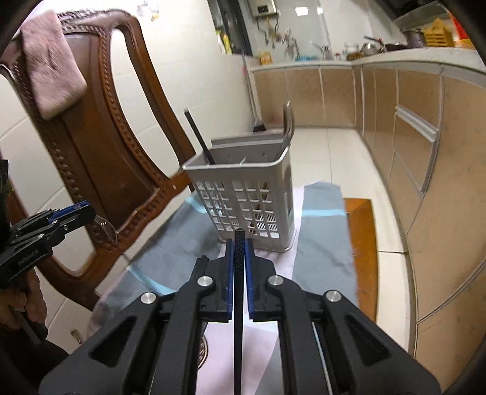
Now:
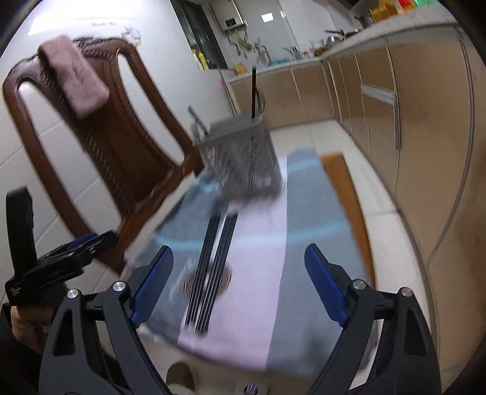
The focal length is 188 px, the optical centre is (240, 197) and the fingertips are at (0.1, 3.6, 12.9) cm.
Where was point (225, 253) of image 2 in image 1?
[205, 324]
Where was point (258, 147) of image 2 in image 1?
[271, 194]
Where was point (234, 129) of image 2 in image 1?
[241, 158]
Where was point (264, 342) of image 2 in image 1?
out of view
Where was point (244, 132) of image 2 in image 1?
[254, 170]
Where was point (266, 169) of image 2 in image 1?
[276, 219]
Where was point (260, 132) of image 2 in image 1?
[277, 175]
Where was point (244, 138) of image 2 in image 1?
[253, 178]
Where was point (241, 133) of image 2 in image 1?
[249, 170]
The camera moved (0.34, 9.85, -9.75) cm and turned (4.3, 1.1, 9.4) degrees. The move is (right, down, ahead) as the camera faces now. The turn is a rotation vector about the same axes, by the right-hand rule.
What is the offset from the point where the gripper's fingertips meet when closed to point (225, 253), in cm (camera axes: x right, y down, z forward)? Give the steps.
Match in image 1: (205, 324)
Lens distortion: too large to triangulate
Depth by eye ≈ 29.6 cm
Right of the camera ≈ -2.5 cm
Down from the camera ≈ 9.2 cm
From the fingertips = (right, down, depth) − fingertips = (-2.5, 9.2, 29.6) − (0.1, 3.6, 12.9) = (-2.6, 5.6, 16.7) cm
Would the fingertips close on that exact spot? no
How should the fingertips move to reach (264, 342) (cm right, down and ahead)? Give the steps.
Match in image 1: out of view, so can't triangulate
Depth by eye ≈ 15.4 cm
Right of the camera ≈ 2.5 cm
Down from the camera ≈ 15.5 cm
From the fingertips = (right, down, depth) − fingertips = (2.5, 15.5, 15.4) − (0.1, 3.6, 12.9) = (2.4, 11.9, 2.5) cm
Would the fingertips close on that exact spot? no
